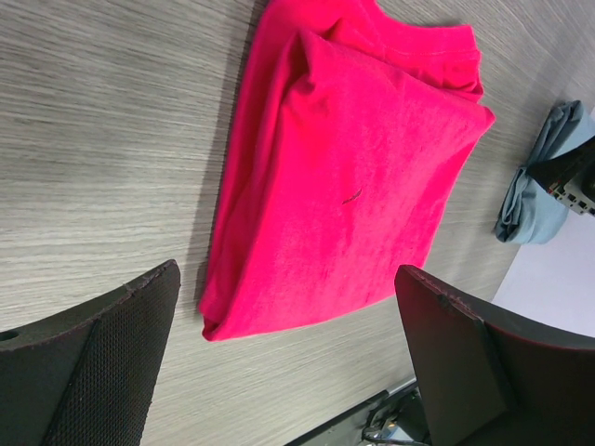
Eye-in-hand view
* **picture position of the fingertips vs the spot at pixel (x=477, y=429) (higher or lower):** higher
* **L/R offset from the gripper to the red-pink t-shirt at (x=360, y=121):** 1.5 in to the right
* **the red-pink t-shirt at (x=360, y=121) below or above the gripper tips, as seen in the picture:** above
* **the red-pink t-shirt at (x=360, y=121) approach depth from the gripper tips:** 3.7 in
